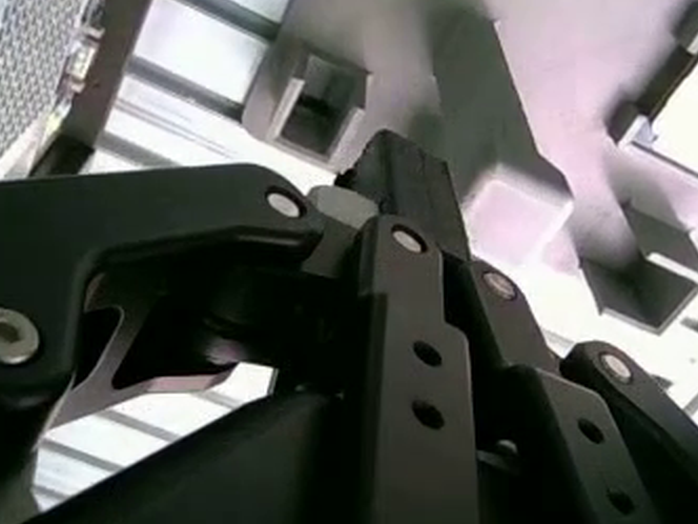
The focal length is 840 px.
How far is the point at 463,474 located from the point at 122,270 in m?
0.044

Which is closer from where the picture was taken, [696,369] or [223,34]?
[223,34]

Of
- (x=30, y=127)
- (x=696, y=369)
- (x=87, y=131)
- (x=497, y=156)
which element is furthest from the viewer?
(x=696, y=369)

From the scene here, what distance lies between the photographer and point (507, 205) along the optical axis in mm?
216

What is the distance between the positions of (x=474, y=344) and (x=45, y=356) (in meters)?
0.062

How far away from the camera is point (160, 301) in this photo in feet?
0.351

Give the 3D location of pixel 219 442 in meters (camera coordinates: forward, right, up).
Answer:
(0.080, -0.012, -0.017)

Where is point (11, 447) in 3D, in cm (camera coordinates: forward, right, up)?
(7.5, -3.0, -1.7)

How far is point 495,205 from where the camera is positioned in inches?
8.52

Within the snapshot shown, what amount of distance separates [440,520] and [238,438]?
21 millimetres

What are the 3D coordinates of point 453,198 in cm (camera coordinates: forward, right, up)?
(15.3, 1.9, 1.2)

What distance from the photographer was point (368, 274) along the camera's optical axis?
4.29 inches

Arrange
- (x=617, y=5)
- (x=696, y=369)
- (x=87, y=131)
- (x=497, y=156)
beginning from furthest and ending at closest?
(x=696, y=369), (x=87, y=131), (x=617, y=5), (x=497, y=156)

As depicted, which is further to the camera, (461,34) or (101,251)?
(461,34)

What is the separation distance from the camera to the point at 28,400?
2.84 inches

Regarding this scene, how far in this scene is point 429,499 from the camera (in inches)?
2.96

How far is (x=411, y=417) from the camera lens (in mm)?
85

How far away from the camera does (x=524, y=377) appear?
0.105 meters

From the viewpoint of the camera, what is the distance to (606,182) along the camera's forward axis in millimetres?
369

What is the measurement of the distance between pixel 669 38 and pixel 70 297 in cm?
30.9

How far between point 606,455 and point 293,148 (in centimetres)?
23.9

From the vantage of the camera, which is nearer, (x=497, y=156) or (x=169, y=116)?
(x=497, y=156)

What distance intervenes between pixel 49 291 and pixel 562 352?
0.380 m
